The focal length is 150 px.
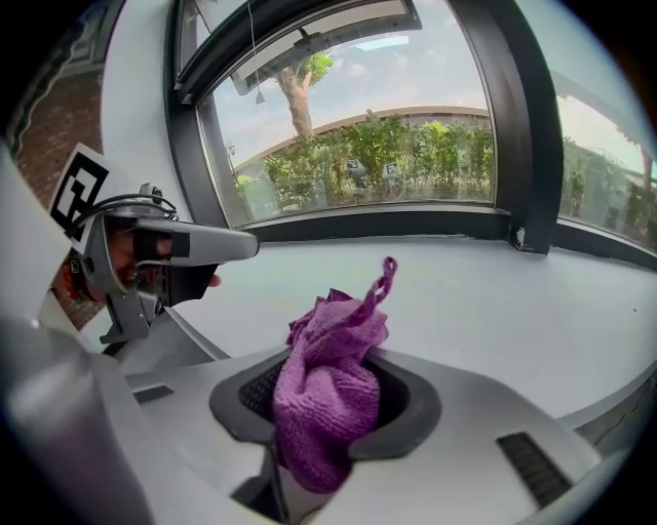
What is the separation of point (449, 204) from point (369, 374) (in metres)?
0.356

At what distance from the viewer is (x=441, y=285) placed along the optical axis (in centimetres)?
16.0

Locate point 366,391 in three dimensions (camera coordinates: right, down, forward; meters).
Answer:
(0.018, 0.060, 0.061)

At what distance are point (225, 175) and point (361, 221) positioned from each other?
1.855 ft

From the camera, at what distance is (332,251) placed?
11.61 inches

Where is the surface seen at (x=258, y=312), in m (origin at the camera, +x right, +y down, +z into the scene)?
(-0.097, 0.064, 0.199)

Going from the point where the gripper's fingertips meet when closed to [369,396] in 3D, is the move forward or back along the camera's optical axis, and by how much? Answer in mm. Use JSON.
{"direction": "back", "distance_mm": 47}

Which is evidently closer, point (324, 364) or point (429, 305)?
point (324, 364)

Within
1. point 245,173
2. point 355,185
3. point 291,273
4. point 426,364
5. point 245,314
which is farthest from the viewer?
point 245,173

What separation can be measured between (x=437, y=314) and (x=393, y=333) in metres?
0.050

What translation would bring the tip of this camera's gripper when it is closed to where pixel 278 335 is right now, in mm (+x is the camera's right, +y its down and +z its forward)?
(-49, 25, 54)

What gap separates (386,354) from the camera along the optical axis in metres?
0.079

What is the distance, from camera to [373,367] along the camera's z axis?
0.237 ft

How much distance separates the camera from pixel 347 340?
75 millimetres

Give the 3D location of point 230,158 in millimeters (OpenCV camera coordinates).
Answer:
(-356, -389, 440)

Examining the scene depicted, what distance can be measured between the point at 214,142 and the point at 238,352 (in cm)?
72.5

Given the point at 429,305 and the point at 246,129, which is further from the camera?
the point at 246,129

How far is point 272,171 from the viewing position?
0.412 metres

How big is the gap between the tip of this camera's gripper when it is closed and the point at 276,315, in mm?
101

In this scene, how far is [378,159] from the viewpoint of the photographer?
0.980 feet

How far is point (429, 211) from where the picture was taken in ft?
0.778

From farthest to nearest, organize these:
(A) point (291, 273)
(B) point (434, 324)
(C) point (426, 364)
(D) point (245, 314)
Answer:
(A) point (291, 273) > (D) point (245, 314) > (B) point (434, 324) > (C) point (426, 364)

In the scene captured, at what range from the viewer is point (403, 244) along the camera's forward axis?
0.256 m

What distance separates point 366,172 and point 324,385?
0.387m

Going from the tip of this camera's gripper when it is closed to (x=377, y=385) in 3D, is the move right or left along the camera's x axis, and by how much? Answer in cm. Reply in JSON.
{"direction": "right", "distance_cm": 3.1}

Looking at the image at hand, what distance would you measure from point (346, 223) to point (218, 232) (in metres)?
0.249

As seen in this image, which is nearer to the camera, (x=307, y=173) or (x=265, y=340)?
(x=265, y=340)
